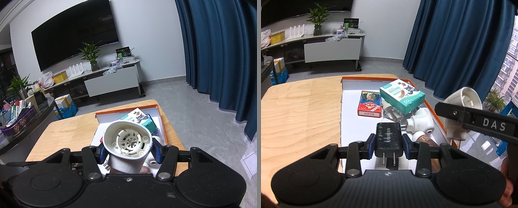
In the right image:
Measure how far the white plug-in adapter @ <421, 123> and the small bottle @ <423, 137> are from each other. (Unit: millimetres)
36mm
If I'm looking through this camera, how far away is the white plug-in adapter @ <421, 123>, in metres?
0.262m
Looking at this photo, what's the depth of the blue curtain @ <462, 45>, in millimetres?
820mm
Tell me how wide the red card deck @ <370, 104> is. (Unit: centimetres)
5.6cm
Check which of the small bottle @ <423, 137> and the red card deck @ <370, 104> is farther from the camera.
The red card deck
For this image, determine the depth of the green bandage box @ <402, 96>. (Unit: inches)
11.2in
